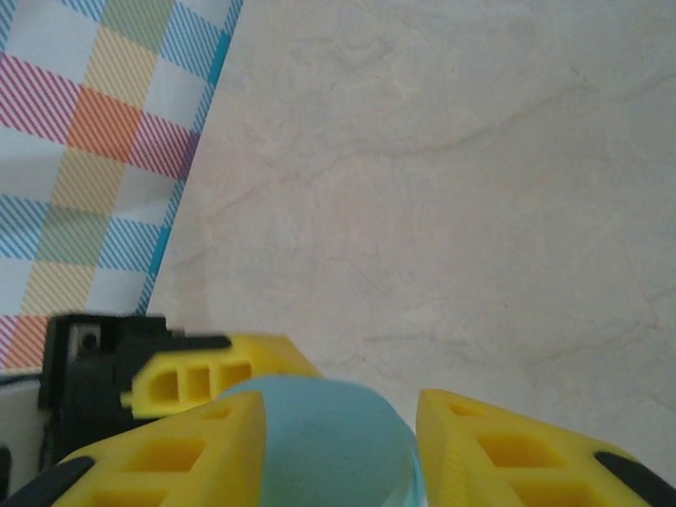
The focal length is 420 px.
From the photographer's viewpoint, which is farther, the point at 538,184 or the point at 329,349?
the point at 329,349

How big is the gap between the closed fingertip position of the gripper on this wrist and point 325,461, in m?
0.020

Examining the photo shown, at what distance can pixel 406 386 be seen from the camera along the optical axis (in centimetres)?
37.9

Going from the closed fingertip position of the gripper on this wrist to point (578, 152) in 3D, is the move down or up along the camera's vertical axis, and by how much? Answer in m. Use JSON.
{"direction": "up", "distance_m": 0.114}

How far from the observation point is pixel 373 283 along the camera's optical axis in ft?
1.369

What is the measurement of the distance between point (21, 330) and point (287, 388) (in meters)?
0.678

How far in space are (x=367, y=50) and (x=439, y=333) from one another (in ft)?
1.056

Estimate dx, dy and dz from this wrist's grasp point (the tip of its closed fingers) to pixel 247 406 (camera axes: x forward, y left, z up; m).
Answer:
(-0.012, 0.018, 0.005)

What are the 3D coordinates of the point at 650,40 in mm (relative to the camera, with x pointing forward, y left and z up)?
(297, -229, 155)

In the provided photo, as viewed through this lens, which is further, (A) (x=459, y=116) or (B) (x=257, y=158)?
(B) (x=257, y=158)

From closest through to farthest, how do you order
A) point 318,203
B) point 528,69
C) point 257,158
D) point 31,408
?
1. point 31,408
2. point 528,69
3. point 318,203
4. point 257,158

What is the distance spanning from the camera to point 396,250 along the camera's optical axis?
0.406 m

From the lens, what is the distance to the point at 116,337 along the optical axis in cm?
16.3

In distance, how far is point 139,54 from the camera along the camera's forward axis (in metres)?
0.619

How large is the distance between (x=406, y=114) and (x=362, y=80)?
0.079 m

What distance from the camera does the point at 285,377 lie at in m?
0.127

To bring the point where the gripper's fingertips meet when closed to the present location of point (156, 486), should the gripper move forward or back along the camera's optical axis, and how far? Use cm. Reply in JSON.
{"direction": "back", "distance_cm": 3.5}

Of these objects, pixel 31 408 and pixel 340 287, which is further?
pixel 340 287

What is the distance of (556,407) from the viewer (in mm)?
302

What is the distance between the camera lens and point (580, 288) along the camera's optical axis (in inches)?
11.93

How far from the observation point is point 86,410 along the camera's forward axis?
5.41 inches

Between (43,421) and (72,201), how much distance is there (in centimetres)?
56.5

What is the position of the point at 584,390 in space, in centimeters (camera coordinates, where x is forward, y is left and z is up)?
(29.2, -17.9, -9.6)

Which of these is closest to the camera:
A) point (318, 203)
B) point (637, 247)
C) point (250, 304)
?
point (637, 247)

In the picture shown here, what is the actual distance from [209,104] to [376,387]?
56.9 cm

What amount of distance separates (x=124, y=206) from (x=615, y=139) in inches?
25.91

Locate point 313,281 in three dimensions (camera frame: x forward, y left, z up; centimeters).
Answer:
(46.9, 2.2, -3.0)
